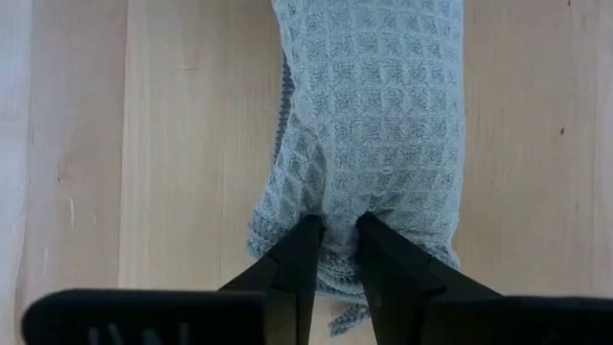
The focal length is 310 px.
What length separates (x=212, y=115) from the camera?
0.117 metres

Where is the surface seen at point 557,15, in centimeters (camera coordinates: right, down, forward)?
(8.2, -5.3, 10.1)

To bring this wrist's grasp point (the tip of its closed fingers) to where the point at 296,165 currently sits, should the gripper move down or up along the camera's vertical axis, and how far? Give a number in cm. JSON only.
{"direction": "up", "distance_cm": 2.2}

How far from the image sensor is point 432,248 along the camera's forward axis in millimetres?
97

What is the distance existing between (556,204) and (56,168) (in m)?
0.188

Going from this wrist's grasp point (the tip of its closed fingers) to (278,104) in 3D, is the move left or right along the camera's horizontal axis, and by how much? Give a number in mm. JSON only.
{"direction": "left", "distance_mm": 21}

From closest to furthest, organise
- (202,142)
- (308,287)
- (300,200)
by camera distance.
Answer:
(308,287) → (300,200) → (202,142)

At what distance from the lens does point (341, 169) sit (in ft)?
0.295

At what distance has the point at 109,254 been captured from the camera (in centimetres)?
12.1

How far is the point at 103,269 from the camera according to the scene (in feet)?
0.396

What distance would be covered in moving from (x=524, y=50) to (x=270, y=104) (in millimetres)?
88

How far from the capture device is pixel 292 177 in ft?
0.316

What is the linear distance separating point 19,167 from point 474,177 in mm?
178

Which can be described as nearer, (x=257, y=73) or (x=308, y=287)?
(x=308, y=287)

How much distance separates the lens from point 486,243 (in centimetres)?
10.5

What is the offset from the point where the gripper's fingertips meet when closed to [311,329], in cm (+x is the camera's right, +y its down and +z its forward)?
(-0.9, 3.7, 0.3)

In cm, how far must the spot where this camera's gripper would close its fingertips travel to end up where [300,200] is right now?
2.1

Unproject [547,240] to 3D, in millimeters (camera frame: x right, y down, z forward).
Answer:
(80, 22, 102)

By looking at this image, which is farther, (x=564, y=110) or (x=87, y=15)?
(x=87, y=15)

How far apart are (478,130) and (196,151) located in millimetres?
101

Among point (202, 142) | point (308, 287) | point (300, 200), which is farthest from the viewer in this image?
point (202, 142)

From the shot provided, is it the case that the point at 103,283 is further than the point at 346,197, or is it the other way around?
the point at 103,283

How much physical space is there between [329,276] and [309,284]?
26 millimetres

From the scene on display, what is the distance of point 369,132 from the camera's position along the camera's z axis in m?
0.089

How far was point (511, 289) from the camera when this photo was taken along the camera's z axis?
0.343 ft

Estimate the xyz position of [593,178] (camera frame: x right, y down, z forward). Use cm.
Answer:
(9.3, 0.1, 10.0)
